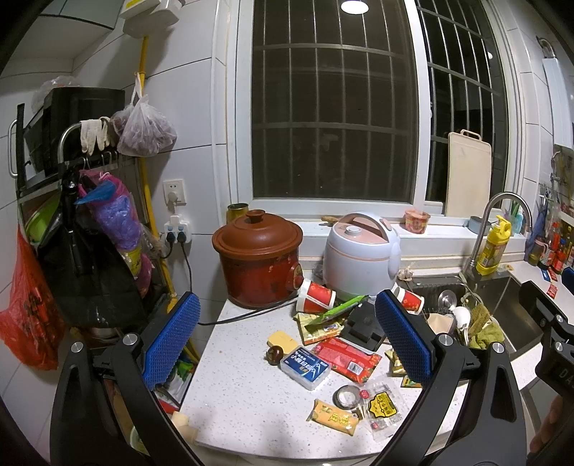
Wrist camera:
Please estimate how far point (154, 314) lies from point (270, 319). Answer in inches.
~19.7 inches.

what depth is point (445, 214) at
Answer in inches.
~29.4 inches.

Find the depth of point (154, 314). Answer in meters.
~0.683 meters.

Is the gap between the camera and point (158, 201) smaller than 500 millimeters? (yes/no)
No.

